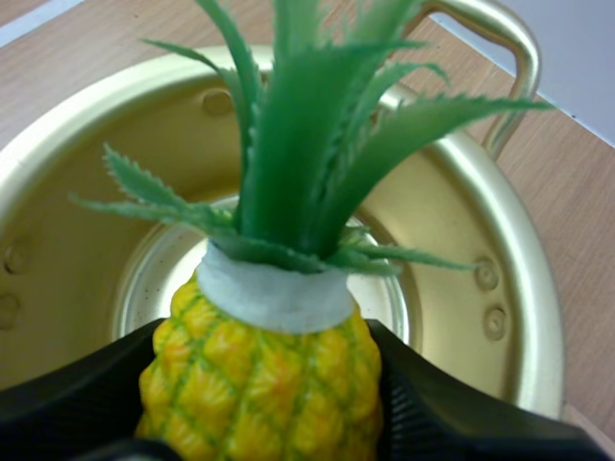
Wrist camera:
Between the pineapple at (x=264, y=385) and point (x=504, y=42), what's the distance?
approx 115 millimeters
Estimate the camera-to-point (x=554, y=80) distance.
Somewhere near 220 millimeters.
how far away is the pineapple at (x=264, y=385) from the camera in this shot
About 72 millimeters from the camera.
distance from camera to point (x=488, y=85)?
Estimated at 217 millimeters.
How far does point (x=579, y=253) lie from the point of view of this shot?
Estimated at 185 millimeters.
